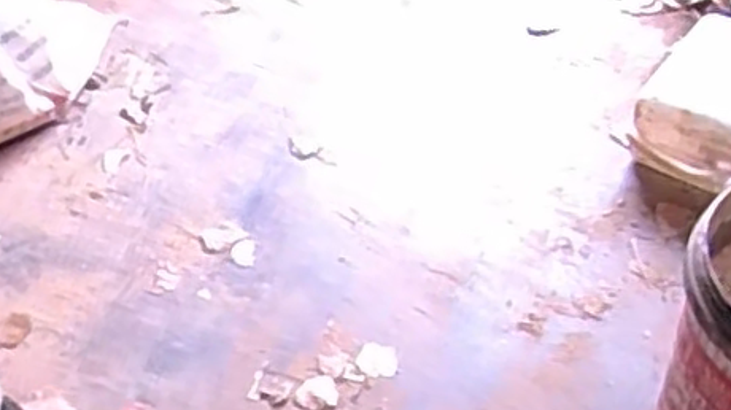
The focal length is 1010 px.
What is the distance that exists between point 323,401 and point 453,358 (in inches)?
7.94

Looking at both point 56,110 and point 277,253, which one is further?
point 56,110

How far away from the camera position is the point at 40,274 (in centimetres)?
162.2

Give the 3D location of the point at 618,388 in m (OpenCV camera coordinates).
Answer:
(0.360, 0.261, 1.417)

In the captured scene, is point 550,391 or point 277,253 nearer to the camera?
point 550,391

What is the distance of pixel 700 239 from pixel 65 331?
36.70 inches

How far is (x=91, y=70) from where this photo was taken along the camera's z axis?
2.004 meters

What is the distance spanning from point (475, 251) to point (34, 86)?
0.836 metres

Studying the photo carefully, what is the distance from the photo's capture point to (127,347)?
151.6 cm

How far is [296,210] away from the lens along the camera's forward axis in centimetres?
171.3

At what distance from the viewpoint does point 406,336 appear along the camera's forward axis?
150.5 centimetres

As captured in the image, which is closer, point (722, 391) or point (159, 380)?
point (722, 391)

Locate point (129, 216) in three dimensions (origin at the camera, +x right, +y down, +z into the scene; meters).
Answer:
(-0.388, 0.020, 1.705)

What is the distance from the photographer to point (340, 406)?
1419mm

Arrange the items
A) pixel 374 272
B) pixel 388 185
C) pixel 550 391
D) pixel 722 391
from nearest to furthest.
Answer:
pixel 722 391 < pixel 550 391 < pixel 374 272 < pixel 388 185

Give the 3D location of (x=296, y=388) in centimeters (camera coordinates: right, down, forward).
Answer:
(-9.8, 26.1, 144.3)

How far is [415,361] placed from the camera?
1466 mm

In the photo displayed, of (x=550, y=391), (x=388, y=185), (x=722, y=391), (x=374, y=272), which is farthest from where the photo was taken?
(x=388, y=185)

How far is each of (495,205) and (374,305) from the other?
334 millimetres

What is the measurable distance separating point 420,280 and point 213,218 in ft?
1.233

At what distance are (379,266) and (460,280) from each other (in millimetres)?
130

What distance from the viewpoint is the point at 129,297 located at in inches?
61.67

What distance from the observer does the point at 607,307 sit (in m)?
1.544
